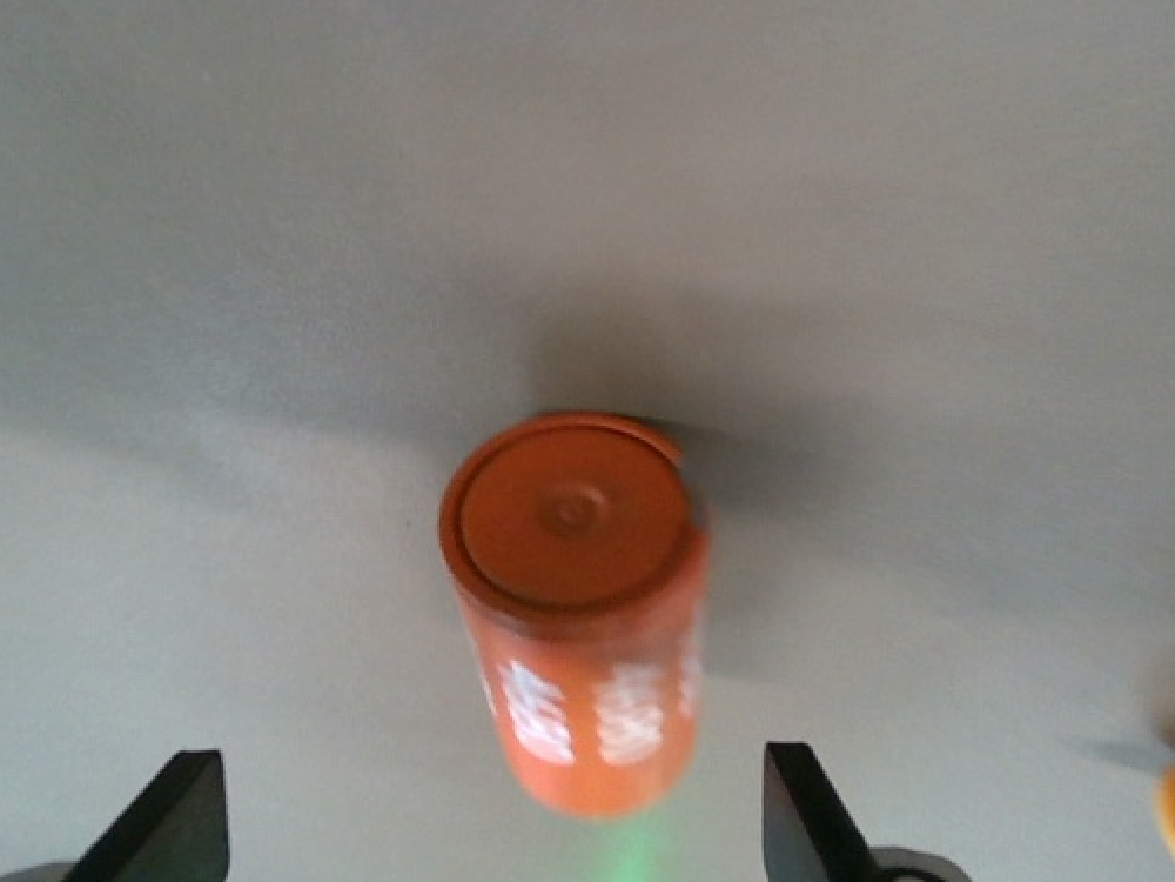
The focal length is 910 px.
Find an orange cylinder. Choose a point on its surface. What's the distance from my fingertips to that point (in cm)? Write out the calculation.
Where the fingertips would meet: pixel (500, 766), depth: about 16.4 cm
Orange cylinder: pixel (574, 535), depth: about 14.9 cm
Forward = object depth - fingertip depth = 14.9 - 16.4 = -1.5 cm
Right of the fingertips: about 1.3 cm
Down from the fingertips: about -4.4 cm
Straight-line distance = sqrt(forward^2 + right^2 + down^2) = sqrt((-1.5)^2 + 1.3^2 + (-4.4)^2) = 4.8 cm
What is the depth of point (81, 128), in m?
0.135
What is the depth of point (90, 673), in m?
0.290
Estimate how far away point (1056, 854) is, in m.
0.275
